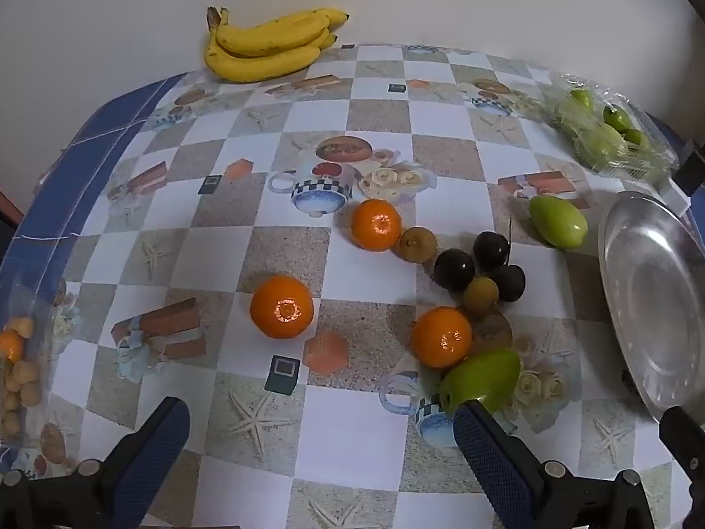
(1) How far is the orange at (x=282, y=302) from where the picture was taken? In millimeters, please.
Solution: Approx. 196 mm
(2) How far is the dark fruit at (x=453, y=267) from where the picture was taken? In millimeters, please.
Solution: Approx. 198 mm
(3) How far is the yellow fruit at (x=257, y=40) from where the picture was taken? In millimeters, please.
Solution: Approx. 319 mm
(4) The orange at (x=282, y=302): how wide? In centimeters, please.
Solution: Approx. 3.9 cm
